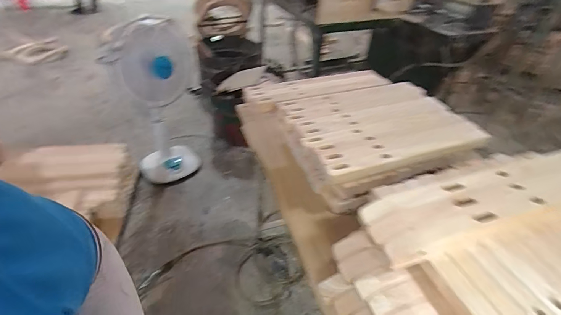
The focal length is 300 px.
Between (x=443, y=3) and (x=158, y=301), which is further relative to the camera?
(x=443, y=3)

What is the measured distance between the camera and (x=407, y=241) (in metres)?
0.45

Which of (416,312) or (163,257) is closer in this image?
(416,312)

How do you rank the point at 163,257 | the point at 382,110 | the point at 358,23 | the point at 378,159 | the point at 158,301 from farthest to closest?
the point at 358,23
the point at 163,257
the point at 158,301
the point at 382,110
the point at 378,159

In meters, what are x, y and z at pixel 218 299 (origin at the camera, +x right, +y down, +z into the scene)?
(-0.274, 0.632, 1.352)

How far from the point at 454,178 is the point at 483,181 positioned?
4.6cm

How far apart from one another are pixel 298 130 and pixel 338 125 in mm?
100

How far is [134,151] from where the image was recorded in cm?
202.7

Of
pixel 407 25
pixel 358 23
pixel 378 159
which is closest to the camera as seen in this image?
pixel 378 159

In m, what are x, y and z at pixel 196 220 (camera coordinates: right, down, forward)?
(-0.453, 0.340, 1.647)

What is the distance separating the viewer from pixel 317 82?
35.87 inches

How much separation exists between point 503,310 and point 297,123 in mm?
509

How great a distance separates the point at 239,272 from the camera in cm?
146.1

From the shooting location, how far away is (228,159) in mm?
2150

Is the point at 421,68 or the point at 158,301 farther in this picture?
the point at 421,68

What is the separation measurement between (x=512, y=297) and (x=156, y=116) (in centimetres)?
238.8

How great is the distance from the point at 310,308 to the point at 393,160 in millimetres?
958

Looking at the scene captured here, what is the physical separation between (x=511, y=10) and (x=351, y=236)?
2324 mm

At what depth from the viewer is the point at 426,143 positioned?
2.246ft

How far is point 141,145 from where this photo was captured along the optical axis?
6.730ft

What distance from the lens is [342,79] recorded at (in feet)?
3.10

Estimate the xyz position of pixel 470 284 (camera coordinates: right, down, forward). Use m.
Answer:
(0.265, 0.178, 0.425)

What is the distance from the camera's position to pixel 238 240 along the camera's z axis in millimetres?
1585
